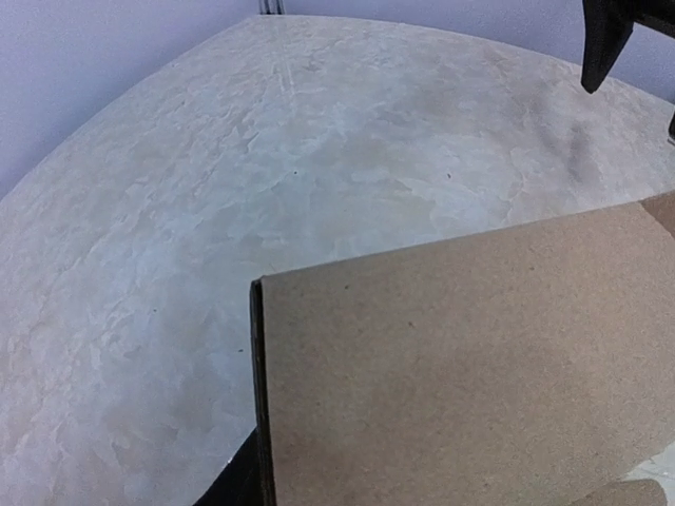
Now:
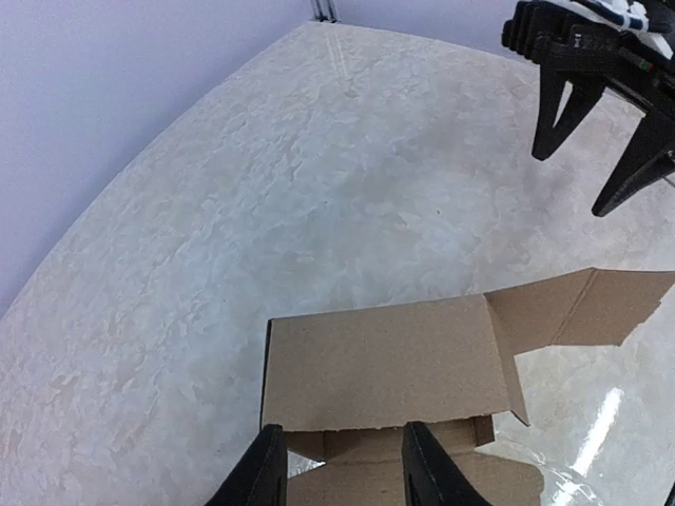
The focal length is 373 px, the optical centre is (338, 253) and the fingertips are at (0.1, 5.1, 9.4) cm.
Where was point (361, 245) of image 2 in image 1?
[353, 219]
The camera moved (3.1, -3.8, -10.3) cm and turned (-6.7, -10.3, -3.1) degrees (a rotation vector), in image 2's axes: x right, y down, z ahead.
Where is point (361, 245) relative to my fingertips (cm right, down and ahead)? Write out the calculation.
Match in image 1: (353, 219)
Lens distortion: small
Corrected for the turn = (353, 219) rotated by (6.7, 10.3, 3.1) degrees = (425, 176)
Parallax in y = 176 − 245 = -69 px
Pixels from centre = 176 − 253 = -77 px
Depth = (focal length × move down − pixels from centre × move ahead) ÷ parallax = (373 × (-3.8) − (-77) × (-10.3)) ÷ (-69) = (-1417.4 − 793.1) ÷ (-69) = -2210.5 ÷ (-69) = 32.0 cm
Right of the camera = (x − centre x) × depth ÷ focal length = (361 − 338) × 32.0 ÷ 373 = 2.0 cm
Down from the camera = (y − centre y) × depth ÷ focal length = (245 − 253) × 32.0 ÷ 373 = -0.7 cm
Offset = (right, down, depth) − fingertips = (2.0, -0.7, 32.0) − (0.1, 5.1, 9.4) = (1.9, -5.8, 22.6) cm
Between the fingers? no
